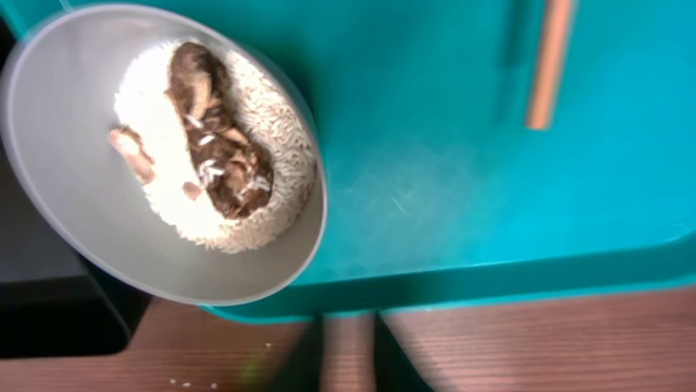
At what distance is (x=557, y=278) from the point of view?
17.9cm

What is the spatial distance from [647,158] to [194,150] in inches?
7.53

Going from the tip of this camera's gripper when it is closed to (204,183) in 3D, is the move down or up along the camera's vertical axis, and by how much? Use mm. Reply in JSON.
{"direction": "up", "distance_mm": 39}

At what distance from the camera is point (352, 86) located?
0.151m

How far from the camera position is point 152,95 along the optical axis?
0.152 meters

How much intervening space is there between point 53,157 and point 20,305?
187mm

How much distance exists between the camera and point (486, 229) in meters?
0.179

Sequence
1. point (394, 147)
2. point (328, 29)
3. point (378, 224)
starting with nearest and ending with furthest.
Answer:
point (328, 29) < point (394, 147) < point (378, 224)

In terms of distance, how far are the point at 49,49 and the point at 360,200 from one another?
134mm

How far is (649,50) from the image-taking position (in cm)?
13.3

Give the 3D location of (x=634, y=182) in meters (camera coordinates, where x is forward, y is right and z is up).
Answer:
(0.159, 0.130, 0.007)

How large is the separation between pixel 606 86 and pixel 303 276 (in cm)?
17.1

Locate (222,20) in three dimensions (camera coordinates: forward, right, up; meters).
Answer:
(0.143, -0.052, 0.072)

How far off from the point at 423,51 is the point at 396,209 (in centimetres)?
7.5

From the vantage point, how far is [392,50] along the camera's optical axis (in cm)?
14.2

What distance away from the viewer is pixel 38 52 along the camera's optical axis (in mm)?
119

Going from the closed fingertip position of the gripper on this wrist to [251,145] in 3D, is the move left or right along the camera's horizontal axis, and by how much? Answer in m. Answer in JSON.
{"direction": "left", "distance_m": 0.039}

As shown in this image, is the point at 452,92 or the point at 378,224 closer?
the point at 452,92

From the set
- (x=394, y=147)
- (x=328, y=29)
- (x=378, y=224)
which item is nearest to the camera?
(x=328, y=29)

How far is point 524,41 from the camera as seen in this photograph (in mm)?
136

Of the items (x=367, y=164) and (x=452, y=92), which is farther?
(x=367, y=164)

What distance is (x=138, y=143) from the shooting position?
0.158 m

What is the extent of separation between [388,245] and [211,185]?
96 millimetres

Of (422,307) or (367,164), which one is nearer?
(367,164)

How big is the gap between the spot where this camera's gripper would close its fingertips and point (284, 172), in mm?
82

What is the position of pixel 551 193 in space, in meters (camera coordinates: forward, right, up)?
(0.166, 0.096, 0.002)

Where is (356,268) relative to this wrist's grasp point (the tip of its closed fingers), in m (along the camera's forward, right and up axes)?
(0.105, 0.005, -0.006)
